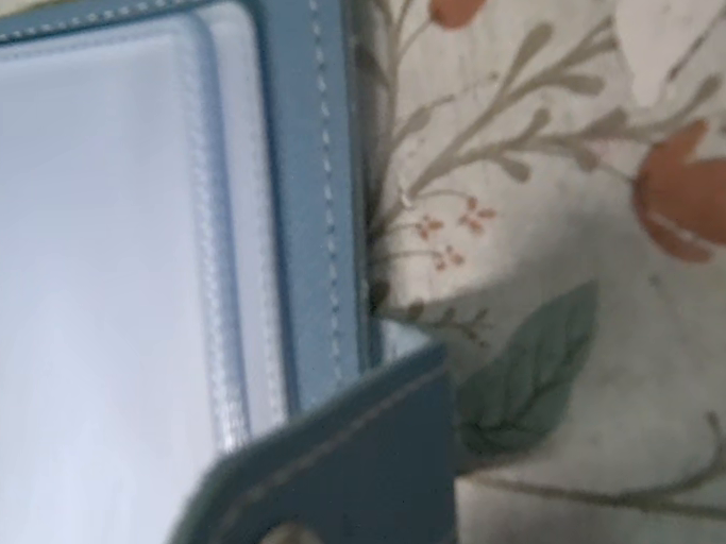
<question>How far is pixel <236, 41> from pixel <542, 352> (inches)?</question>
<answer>approx 2.0 inches</answer>
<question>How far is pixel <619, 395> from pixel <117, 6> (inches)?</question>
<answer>approx 3.2 inches</answer>
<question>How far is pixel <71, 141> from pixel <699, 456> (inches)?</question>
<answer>approx 3.4 inches</answer>
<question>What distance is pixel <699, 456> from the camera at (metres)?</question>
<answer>Roughly 0.076 metres from the viewpoint.</answer>
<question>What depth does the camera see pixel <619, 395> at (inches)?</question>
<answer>Around 3.1 inches.</answer>
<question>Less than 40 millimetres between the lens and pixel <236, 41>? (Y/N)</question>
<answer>N</answer>
